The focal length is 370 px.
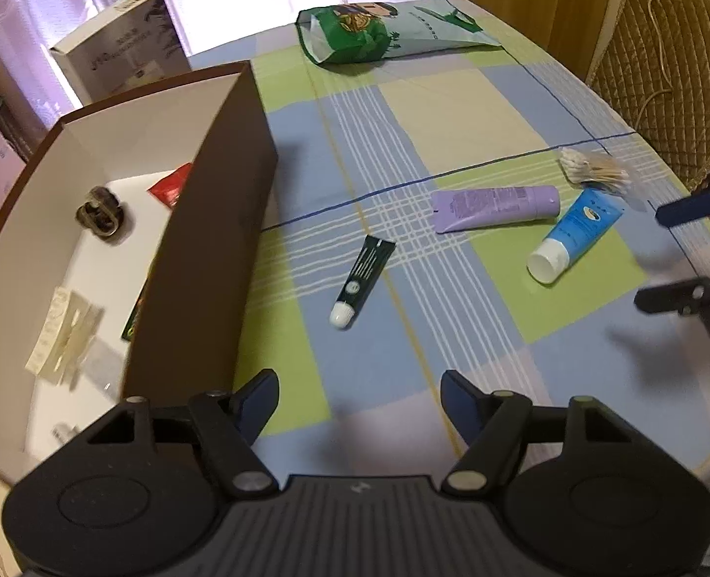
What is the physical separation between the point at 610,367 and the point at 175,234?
30.7 cm

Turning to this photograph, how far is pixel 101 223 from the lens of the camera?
0.980 feet

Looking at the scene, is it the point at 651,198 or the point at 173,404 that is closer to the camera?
the point at 173,404

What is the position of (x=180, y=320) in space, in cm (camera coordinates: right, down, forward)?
(-9.5, 1.8, 18.4)

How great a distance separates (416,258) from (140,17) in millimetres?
403

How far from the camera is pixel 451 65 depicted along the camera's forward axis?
0.415m

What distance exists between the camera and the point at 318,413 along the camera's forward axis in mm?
235

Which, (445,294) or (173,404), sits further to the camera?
(445,294)

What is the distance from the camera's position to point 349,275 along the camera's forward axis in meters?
0.273

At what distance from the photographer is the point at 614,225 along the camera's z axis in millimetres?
281

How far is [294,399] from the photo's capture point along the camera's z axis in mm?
241

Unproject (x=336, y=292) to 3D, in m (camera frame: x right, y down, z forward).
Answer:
(-0.014, 0.003, 0.278)

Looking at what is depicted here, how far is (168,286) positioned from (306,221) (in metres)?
0.161

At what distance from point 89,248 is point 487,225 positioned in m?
0.407

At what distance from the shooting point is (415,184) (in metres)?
0.321

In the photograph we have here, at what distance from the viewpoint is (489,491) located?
0.185 ft

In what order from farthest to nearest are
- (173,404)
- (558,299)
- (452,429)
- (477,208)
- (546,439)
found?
(477,208), (558,299), (452,429), (173,404), (546,439)

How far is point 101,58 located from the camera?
0.268 meters

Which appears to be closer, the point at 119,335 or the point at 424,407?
the point at 424,407

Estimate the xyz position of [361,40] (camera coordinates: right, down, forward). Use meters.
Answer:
(0.007, -0.310, 0.384)

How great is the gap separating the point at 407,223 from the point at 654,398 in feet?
0.840

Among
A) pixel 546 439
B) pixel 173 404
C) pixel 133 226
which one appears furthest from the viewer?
pixel 133 226

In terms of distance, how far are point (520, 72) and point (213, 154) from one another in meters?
0.427
